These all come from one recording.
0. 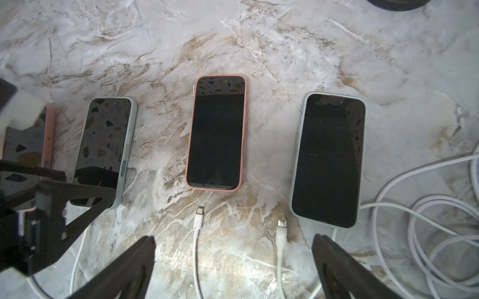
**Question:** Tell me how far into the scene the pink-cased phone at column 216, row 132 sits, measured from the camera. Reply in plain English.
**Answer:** By my estimate, the pink-cased phone at column 216, row 132 is 22.4 cm from the camera.

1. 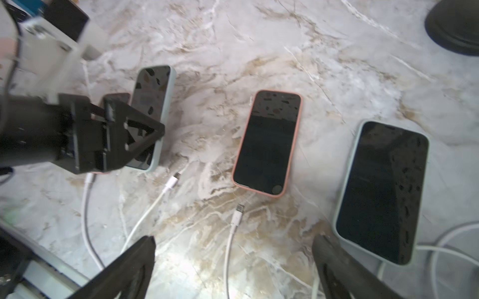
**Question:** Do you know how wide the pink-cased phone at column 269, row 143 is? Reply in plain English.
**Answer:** A gripper closing on the pink-cased phone at column 269, row 143 needs an opening of about 7.3 cm.

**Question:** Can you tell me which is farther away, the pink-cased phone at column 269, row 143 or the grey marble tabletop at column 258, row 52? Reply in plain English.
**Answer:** Of the pair the pink-cased phone at column 269, row 143 and the grey marble tabletop at column 258, row 52, the one farther out is the grey marble tabletop.

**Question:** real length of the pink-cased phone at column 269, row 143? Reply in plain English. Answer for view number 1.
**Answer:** The estimate for the length of the pink-cased phone at column 269, row 143 is 14.7 cm.

